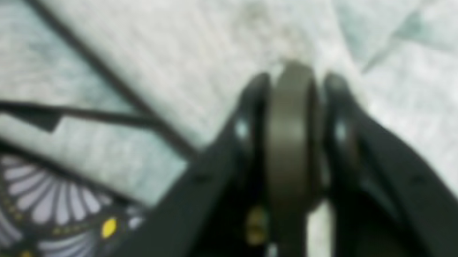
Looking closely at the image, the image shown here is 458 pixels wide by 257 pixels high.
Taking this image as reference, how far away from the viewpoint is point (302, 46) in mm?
122

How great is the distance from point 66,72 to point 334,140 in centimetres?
8.2

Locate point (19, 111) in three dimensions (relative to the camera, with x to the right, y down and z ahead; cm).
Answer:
(-5.5, -0.4, 14.3)

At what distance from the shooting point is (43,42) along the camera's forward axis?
5.64 inches

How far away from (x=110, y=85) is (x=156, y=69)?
15 mm

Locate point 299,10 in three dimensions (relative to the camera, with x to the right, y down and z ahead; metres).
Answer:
(0.018, -0.030, 0.123)

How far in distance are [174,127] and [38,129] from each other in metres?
0.04

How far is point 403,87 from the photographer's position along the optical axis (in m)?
0.13

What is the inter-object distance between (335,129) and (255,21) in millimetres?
43

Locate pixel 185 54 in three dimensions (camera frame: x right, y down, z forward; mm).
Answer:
(-10, -19, 130)

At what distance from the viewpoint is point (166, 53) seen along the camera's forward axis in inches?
5.19

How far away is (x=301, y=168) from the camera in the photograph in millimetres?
90

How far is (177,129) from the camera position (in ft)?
0.44

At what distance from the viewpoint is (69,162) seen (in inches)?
5.55

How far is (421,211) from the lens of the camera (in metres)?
0.07

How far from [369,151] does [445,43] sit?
61mm

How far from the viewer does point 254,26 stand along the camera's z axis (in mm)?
124

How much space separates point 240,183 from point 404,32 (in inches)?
2.80
